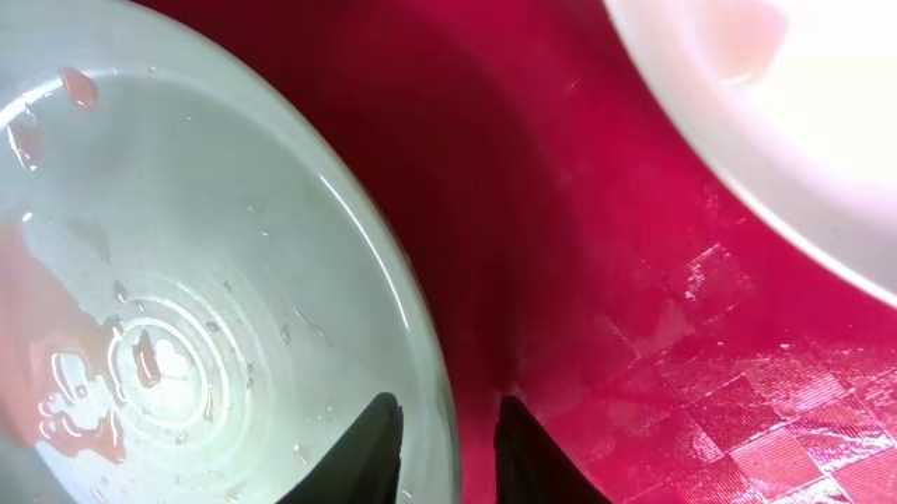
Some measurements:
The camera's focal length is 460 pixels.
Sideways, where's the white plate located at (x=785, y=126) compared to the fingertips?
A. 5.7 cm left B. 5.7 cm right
B.
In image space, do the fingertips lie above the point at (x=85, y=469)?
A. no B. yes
B.
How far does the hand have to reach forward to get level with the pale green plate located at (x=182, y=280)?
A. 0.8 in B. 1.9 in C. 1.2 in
C.
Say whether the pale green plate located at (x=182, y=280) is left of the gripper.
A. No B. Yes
B.
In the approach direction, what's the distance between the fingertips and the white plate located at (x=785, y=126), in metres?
0.006 m.
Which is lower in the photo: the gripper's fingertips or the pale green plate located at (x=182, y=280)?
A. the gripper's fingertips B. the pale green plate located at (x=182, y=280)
A.
